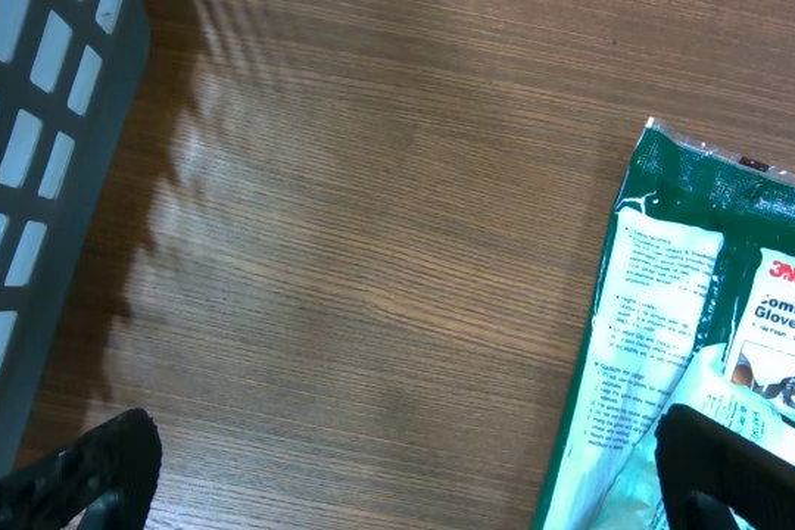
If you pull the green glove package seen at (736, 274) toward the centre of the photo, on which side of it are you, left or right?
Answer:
left
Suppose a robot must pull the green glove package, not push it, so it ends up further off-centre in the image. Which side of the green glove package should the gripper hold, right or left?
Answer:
right
